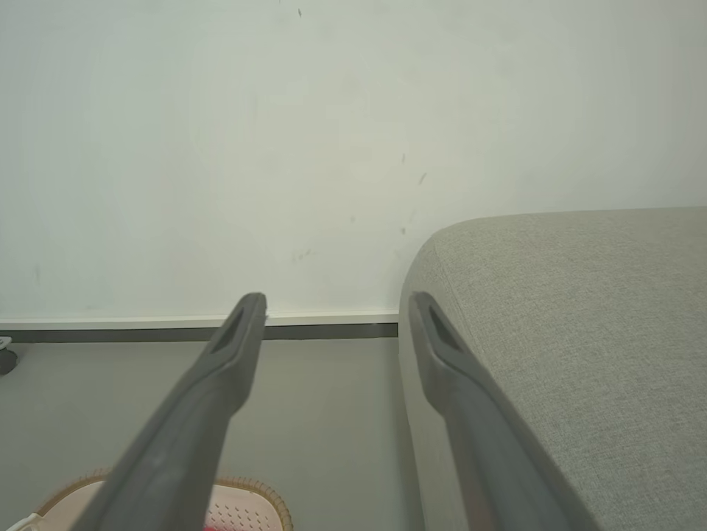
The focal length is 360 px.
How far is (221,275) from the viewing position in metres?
0.727

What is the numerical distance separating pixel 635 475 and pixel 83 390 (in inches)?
34.75

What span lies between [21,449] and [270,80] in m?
0.749

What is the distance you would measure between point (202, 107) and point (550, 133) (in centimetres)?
54.2

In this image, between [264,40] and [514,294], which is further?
[264,40]

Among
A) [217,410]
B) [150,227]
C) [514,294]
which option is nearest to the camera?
[217,410]

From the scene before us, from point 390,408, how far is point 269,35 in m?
0.612

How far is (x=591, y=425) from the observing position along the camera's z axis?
0.705 ft

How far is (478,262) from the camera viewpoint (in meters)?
0.390

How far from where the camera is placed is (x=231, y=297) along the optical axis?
2.472 feet

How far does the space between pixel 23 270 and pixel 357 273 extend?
704mm

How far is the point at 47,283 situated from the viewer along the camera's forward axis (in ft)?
2.449

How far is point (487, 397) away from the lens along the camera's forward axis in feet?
0.223

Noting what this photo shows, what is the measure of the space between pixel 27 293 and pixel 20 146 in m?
0.339

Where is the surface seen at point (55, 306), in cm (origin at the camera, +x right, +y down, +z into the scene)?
(-66.9, 9.1, 78.0)

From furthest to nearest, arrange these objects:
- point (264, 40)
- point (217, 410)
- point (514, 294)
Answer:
point (264, 40)
point (514, 294)
point (217, 410)

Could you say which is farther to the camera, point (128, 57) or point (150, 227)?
point (150, 227)

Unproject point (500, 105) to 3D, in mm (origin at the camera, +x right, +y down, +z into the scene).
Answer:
(220, -239, 559)

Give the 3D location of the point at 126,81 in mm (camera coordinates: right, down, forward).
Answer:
(-348, -281, 559)

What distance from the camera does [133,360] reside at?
771mm

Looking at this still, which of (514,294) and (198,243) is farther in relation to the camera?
(198,243)

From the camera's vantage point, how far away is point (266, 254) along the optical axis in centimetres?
69.8

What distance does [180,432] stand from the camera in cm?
6.1
